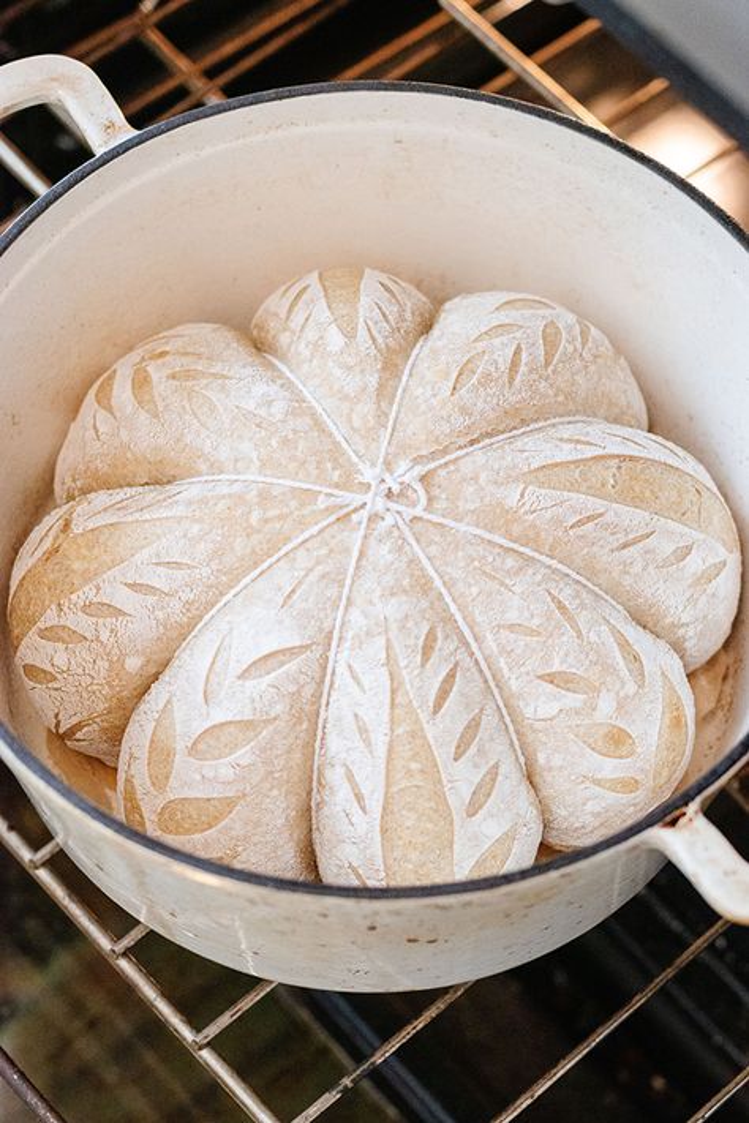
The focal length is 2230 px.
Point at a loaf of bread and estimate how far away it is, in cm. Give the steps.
Position in the image: (376, 585)
Opposite edges: (16, 578), (737, 591)
Size in pixels = √((737 - 16)² + (591 - 578)²) = 721 px
Actual size ≈ 21.5 cm
Depth = focal length × actual size / size in pixels = 2230 × 21.5 / 721 = 66.5 cm
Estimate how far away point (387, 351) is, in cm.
70.2
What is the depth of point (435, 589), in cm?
65.2
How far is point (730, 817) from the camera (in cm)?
80.3
